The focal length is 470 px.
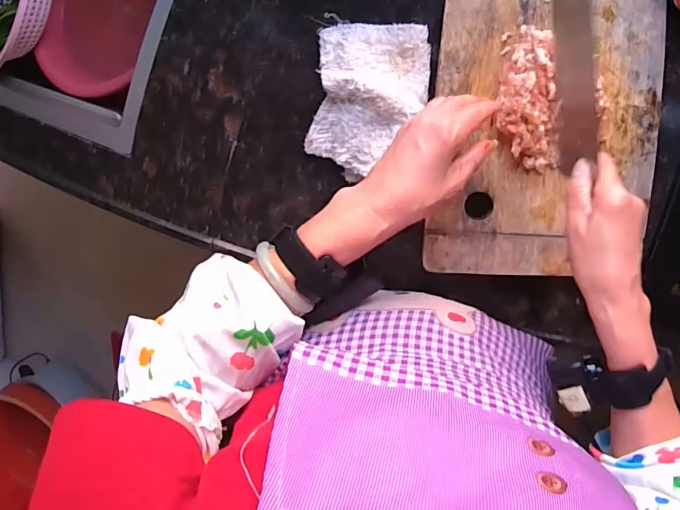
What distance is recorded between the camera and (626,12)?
14.69 inches

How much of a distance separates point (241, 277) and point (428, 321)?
160mm

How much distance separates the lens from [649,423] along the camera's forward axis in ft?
0.960

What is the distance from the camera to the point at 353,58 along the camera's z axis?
0.422 metres

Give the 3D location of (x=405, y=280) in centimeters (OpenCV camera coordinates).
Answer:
(7.0, 2.8, 50.3)

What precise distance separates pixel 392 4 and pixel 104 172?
15.04 inches

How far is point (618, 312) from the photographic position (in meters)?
0.300

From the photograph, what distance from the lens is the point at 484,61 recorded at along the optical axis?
0.410 m

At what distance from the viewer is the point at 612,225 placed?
0.970ft

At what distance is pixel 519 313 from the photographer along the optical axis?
0.493m

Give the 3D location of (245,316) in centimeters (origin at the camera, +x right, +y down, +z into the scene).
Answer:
(-6.8, 4.4, 32.9)

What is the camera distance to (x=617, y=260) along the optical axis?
0.296 m

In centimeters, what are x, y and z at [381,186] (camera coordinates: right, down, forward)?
(3.1, -5.1, 34.4)

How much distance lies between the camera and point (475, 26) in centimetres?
40.1

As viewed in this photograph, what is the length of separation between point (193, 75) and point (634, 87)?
476 mm
